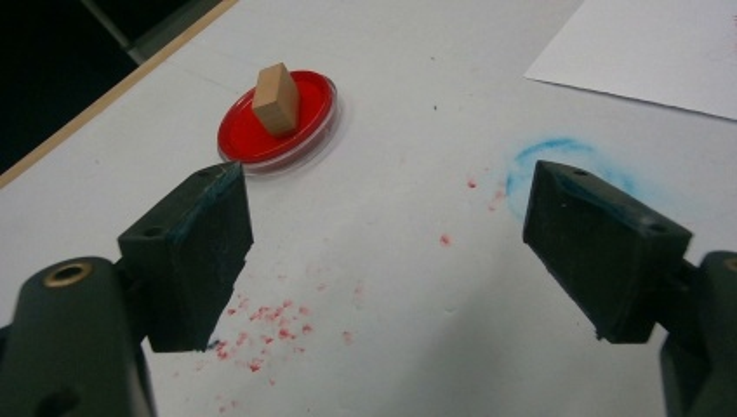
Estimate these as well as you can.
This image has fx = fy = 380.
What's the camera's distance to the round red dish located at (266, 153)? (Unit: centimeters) Looks like 20.4 cm.
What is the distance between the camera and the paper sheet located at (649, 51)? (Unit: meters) 0.175 m.
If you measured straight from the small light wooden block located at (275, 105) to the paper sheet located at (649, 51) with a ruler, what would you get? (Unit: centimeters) Approximately 18.1 cm.
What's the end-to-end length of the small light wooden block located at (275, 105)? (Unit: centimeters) Around 4.1 cm long.
